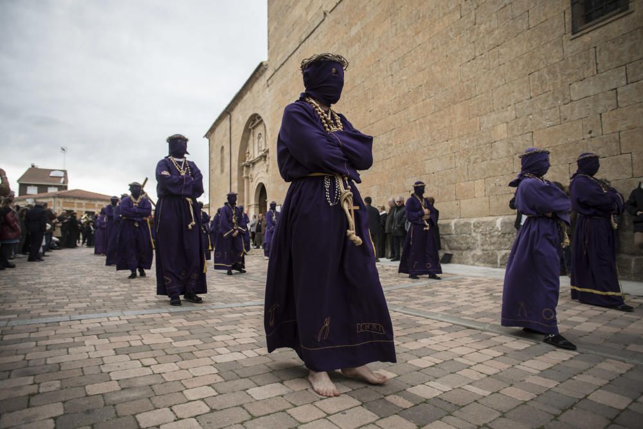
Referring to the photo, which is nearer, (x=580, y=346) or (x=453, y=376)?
(x=453, y=376)

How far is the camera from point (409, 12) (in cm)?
1091

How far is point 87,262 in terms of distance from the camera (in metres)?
11.7

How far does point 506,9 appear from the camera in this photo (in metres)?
8.38

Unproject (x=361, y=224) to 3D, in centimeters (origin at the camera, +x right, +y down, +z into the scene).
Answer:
(26, 7, 255)

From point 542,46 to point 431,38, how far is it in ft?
10.2

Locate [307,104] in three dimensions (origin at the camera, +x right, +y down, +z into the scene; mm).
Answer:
(-95, -718, 2594)

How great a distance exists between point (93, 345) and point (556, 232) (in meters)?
4.12

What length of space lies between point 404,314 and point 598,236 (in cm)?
276

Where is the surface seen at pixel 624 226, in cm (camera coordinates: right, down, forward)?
(488, 20, 641)

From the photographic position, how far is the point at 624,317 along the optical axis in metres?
4.30

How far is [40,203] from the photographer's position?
12477 millimetres

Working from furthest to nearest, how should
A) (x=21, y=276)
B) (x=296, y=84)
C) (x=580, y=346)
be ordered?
1. (x=296, y=84)
2. (x=21, y=276)
3. (x=580, y=346)

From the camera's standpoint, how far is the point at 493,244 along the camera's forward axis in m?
8.52

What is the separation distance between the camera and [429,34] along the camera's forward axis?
1023 cm

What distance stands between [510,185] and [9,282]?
8.13 meters

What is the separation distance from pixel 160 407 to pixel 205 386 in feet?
1.07

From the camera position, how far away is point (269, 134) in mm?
20891

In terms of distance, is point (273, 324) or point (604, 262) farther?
point (604, 262)

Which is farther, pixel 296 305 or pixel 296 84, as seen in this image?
pixel 296 84

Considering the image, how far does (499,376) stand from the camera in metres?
2.59

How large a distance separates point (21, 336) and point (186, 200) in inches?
94.1

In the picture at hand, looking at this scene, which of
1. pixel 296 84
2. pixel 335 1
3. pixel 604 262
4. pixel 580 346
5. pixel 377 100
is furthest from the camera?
pixel 296 84
